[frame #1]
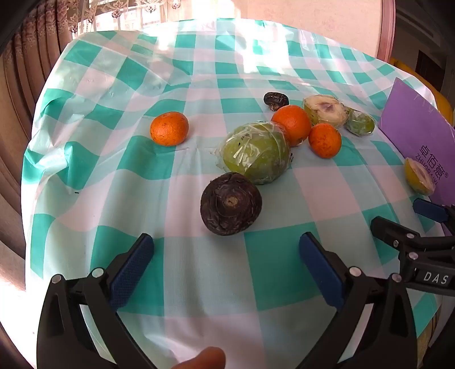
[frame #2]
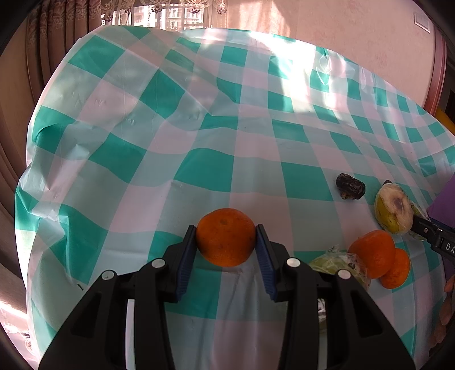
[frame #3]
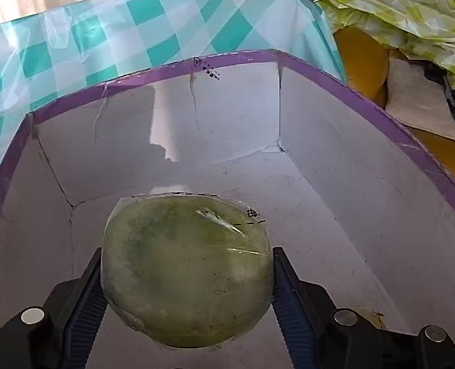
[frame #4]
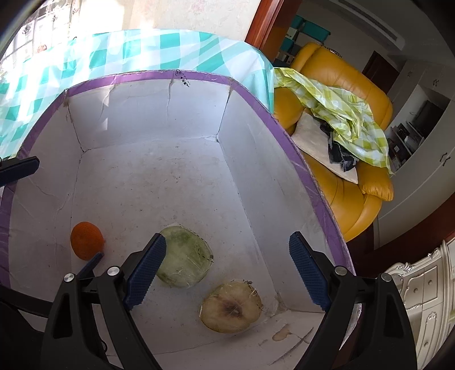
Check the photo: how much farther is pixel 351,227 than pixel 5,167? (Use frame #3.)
Approx. 80 mm.
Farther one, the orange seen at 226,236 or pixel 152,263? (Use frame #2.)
The orange seen at 226,236.
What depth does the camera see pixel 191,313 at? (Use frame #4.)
Approx. 149 mm.
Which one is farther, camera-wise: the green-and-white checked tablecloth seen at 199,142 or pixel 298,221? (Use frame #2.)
The green-and-white checked tablecloth seen at 199,142.
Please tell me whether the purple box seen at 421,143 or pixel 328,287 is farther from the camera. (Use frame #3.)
Pixel 328,287.
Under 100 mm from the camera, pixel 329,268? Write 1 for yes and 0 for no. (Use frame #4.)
1
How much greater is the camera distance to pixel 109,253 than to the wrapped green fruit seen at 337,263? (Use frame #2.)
Approx. 24 mm.
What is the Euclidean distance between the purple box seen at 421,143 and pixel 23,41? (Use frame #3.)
Approx. 616 mm.
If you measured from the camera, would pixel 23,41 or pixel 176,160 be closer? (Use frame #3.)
Pixel 176,160.
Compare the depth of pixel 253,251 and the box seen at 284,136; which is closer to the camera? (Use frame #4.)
The box seen at 284,136.
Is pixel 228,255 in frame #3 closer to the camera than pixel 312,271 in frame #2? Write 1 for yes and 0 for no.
0
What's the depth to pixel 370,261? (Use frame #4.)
Approx. 1045 mm.
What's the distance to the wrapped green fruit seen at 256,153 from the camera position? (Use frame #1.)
Approx. 131 mm.
